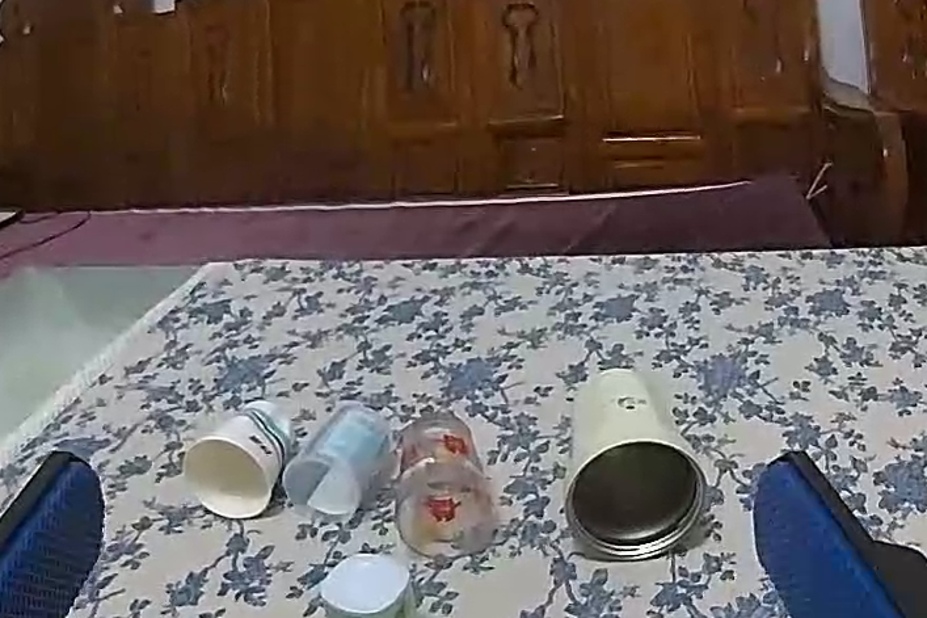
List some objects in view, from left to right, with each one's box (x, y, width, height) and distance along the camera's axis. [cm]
white paper cup: [182, 400, 110, 120]; 56.7 cm
white paper cup: [565, 367, 139, 192]; 50.2 cm

